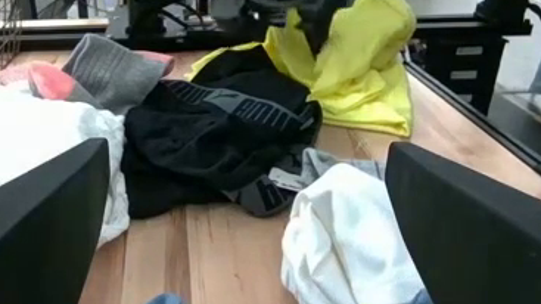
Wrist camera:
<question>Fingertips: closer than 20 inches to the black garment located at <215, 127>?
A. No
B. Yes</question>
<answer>B.</answer>
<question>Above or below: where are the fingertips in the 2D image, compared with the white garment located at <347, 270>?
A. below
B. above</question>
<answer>B.</answer>
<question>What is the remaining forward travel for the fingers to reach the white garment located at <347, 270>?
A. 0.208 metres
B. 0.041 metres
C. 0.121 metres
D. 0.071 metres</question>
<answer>C.</answer>
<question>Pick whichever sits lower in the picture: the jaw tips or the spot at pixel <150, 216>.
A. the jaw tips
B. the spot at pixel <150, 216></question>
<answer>B.</answer>
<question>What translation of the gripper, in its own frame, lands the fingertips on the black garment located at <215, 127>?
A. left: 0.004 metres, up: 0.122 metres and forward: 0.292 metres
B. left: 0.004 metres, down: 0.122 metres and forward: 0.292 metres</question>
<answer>B.</answer>
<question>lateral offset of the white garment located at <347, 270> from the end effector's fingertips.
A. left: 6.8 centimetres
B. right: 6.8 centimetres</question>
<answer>B.</answer>
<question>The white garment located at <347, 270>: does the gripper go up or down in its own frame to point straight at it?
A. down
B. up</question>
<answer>A.</answer>
